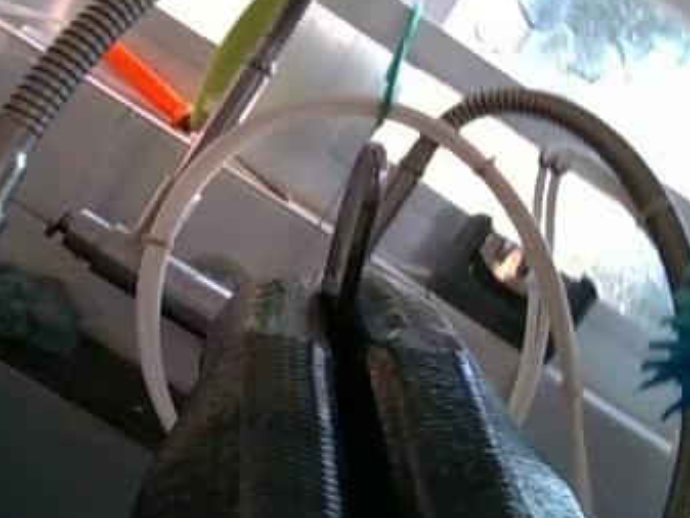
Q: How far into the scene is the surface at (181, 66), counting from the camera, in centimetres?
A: That's 48.6 cm.
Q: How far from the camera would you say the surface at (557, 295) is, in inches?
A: That's 16.5 in.
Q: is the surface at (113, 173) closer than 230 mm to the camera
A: No
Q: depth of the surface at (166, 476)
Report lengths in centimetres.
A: About 6.4 cm.
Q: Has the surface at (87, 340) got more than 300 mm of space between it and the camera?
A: Yes
